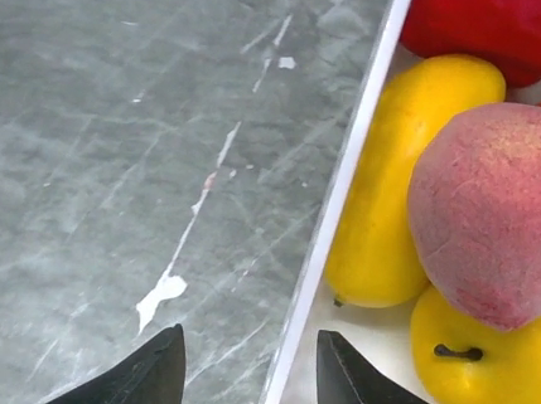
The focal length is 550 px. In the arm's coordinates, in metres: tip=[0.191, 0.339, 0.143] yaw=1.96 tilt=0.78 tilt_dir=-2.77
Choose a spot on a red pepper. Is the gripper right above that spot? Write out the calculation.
Red pepper: pixel (520, 20)
Where the gripper would land: (258, 287)
Error right in the image: about 0.106 m
Error up in the image: about 0.112 m
Image right, in the arm's axes = (cos(yaw), sin(yaw)) = (cos(1.96), sin(1.96)) = (-0.379, 0.925)
Image up, in the arm's axes = (-sin(yaw), cos(yaw)) = (-0.925, -0.379)
Move = error right * image right + error up * image up = 0.106 * (-0.379, 0.925) + 0.112 * (-0.925, -0.379) = (-0.144, 0.056) m
New position = tip + move = (0.191, 0.339) + (-0.144, 0.056) = (0.047, 0.395) m
Distance to move = sqrt((-0.144)^2 + 0.056^2) = 0.155 m
Lined up (within 0.02 m)? 0.155 >= 0.02, so no
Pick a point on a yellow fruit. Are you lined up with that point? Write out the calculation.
Yellow fruit: pixel (375, 276)
Where the gripper would land: (258, 287)
Error right in the image: about 0.051 m
Error up in the image: about 0.009 m
Image right, in the arm's axes = (cos(yaw), sin(yaw)) = (cos(1.96), sin(1.96)) = (-0.379, 0.925)
Image up, in the arm's axes = (-sin(yaw), cos(yaw)) = (-0.925, -0.379)
Move = error right * image right + error up * image up = 0.051 * (-0.379, 0.925) + 0.009 * (-0.925, -0.379) = (-0.028, 0.044) m
New position = tip + move = (0.191, 0.339) + (-0.028, 0.044) = (0.163, 0.383) m
Distance to move = sqrt((-0.028)^2 + 0.044^2) = 0.052 m
Lined up (within 0.02 m)? 0.052 >= 0.02, so no
